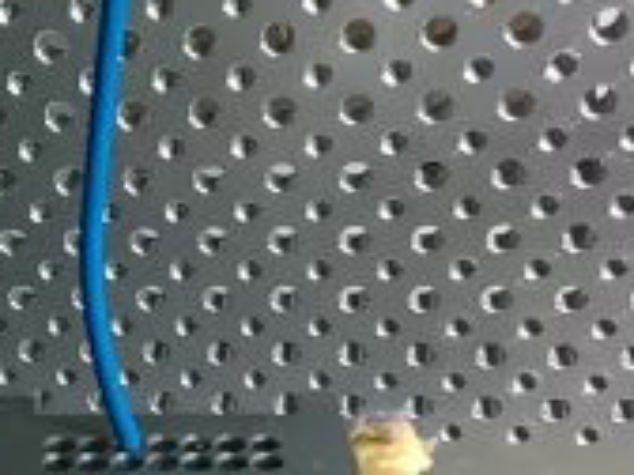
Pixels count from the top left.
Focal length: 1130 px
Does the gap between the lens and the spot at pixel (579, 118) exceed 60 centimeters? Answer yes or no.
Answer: No
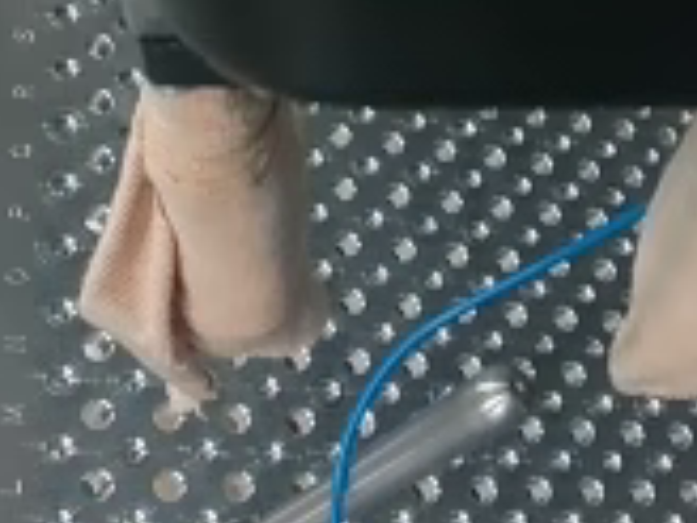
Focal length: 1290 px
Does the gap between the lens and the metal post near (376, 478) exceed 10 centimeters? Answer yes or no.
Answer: Yes
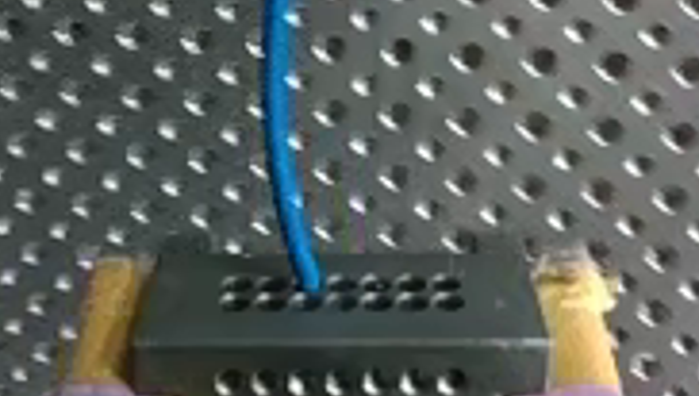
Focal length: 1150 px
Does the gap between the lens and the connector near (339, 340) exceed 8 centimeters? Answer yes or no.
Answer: Yes
